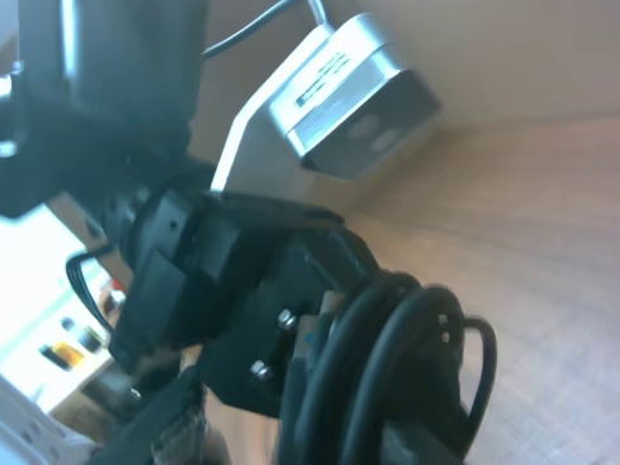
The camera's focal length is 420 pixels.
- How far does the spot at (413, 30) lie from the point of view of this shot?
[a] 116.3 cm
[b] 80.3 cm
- b
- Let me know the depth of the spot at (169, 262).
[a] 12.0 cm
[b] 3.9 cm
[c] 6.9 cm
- a
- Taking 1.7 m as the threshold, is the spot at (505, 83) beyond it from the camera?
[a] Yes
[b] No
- b
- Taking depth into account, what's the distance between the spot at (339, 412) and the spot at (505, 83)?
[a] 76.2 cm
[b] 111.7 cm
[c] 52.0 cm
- a
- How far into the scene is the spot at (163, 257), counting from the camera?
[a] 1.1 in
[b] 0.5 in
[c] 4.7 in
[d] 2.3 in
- c
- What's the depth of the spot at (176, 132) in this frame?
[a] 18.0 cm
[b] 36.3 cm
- a
